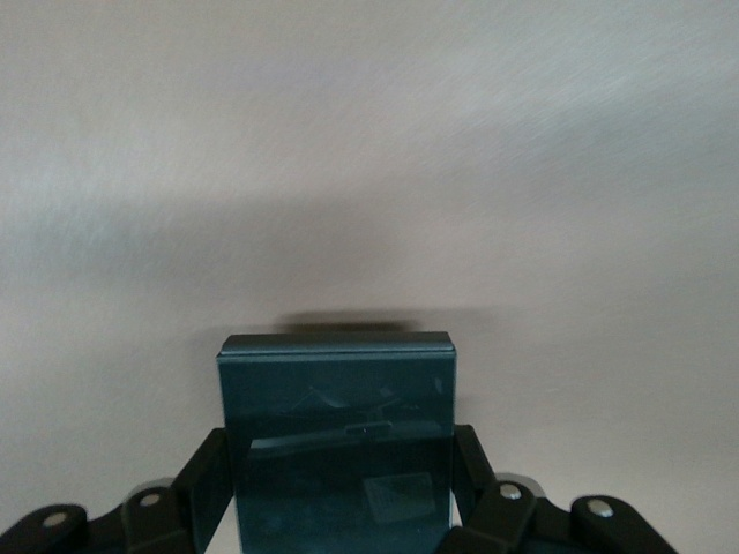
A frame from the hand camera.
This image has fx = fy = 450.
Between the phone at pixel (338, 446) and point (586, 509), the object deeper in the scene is the phone at pixel (338, 446).
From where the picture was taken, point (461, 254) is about 16cm away.
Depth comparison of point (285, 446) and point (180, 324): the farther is point (180, 324).
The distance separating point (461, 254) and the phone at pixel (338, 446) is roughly 8cm.
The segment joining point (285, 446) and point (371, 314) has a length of 5cm.
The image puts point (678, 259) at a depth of 16cm.
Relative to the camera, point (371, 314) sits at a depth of 16cm.
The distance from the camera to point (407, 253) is 16cm.
